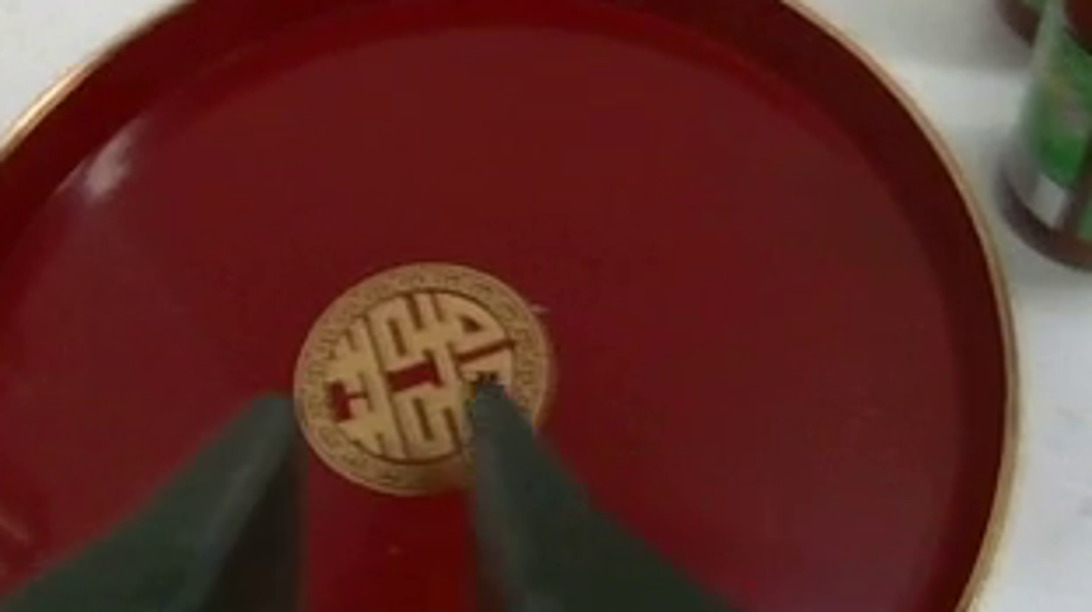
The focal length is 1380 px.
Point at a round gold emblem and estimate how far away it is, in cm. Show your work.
Location: (393, 354)
Opposite edges: (317, 453), (517, 295)
Span in pixels = √((517 - 317)² + (453 - 295)²) = 255 px
Physical span ≈ 7.1 cm
Distance from the camera = focal length × physical span / span in pixels = 1380 × 7.1 / 255 = 38.4 cm
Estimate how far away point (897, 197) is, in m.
0.378
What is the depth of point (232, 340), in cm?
39.7
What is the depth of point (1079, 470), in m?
0.336
